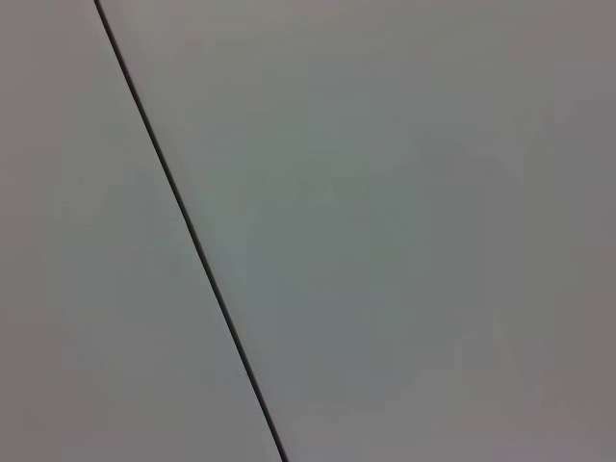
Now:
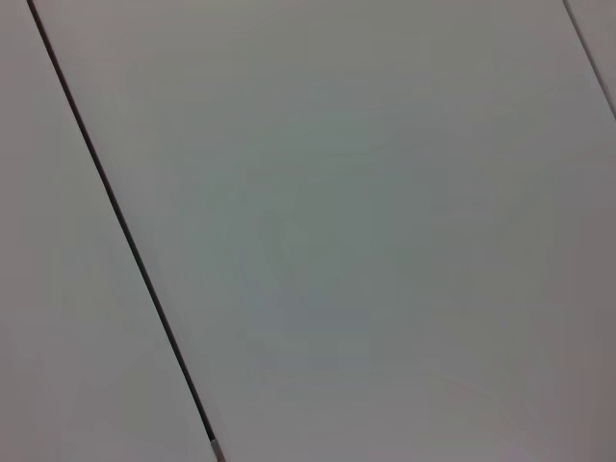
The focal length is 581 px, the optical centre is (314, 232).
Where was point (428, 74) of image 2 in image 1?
[502, 105]
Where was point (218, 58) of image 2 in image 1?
[294, 96]
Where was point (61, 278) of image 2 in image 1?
[145, 313]
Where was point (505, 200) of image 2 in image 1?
[586, 232]
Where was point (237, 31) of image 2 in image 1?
[312, 69]
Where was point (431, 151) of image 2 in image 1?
[507, 183]
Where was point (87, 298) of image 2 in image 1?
[170, 333]
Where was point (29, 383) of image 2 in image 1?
[115, 418]
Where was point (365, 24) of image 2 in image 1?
[437, 58]
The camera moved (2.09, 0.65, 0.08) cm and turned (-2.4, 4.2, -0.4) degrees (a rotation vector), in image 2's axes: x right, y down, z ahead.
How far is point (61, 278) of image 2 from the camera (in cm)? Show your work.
In image 1: (145, 313)
Lens distortion: small
With the camera's turn undone = (145, 313) rotated by (2.4, -4.2, 0.4) degrees = (98, 289)
Shift in x = 98 - 61 = 37 px
Pixels from centre = 98 - 314 = -216 px
Depth = (focal length · move right - pixels from centre · move ahead) / shift = (581 · 2.09 - (-216) · 0.08) / 37 = (1214.29 - (-17.28)) / 37 = 1231.57 / 37 = 33.3 cm
